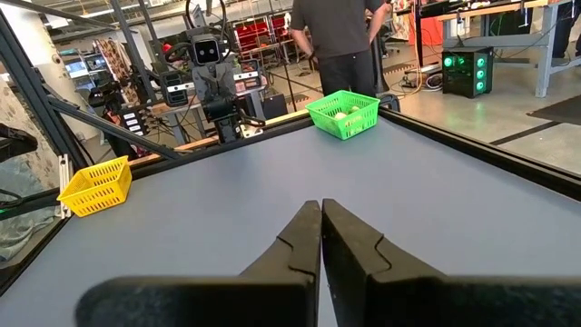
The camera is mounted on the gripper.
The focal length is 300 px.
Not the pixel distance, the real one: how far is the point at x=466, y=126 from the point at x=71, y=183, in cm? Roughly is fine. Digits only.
266
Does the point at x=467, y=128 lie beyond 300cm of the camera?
No.
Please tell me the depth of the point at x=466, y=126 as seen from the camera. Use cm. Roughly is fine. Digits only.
243
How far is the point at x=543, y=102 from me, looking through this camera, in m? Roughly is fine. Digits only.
2.50
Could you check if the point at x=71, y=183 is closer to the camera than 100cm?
Yes.
